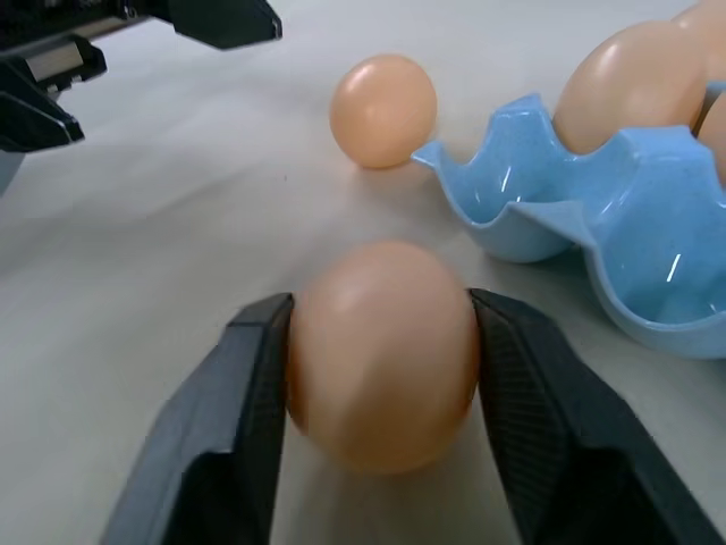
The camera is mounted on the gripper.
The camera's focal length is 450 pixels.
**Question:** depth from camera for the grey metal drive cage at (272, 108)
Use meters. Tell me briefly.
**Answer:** I can't tell, because I don't see any grey metal drive cage.

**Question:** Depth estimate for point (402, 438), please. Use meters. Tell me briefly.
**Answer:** The depth is 0.080 metres.

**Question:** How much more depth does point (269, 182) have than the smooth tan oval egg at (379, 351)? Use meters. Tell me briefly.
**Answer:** I'd say 0.114 metres.

